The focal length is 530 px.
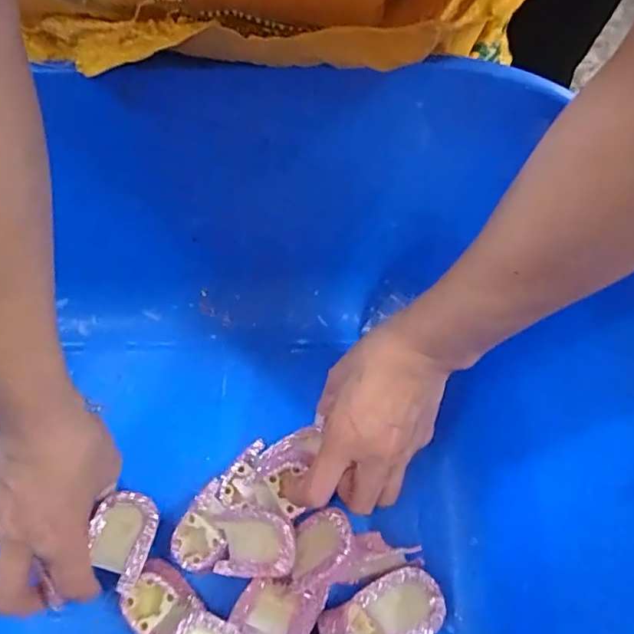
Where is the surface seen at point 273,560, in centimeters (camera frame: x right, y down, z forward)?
(-2.7, 14.7, 32.1)

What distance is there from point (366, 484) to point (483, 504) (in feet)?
0.255

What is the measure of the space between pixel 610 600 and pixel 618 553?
0.024 m

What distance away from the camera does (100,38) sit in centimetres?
28.2

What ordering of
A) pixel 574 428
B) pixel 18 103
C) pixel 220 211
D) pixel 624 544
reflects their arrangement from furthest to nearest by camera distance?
pixel 220 211
pixel 574 428
pixel 624 544
pixel 18 103

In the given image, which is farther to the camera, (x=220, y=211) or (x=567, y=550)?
(x=220, y=211)

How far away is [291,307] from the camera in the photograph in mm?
419

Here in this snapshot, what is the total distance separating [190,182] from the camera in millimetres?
362

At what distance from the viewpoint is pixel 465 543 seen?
13.30 inches

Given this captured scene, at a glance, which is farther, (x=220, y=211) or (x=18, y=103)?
(x=220, y=211)

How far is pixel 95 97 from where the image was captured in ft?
1.024

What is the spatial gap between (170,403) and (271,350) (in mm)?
86

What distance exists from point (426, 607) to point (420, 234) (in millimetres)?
240

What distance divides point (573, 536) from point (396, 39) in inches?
11.01

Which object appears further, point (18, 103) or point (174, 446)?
point (174, 446)

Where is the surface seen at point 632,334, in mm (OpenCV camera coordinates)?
(164, 9, 281)

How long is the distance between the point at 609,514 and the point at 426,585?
114 mm

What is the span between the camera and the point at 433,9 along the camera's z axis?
0.280m

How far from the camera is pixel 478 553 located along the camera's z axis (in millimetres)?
332

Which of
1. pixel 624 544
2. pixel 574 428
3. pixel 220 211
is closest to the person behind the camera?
pixel 624 544

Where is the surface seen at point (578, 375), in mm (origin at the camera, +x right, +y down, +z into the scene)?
(149, 33, 307)

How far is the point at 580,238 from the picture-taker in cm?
22.3

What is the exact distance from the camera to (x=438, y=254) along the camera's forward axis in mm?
383
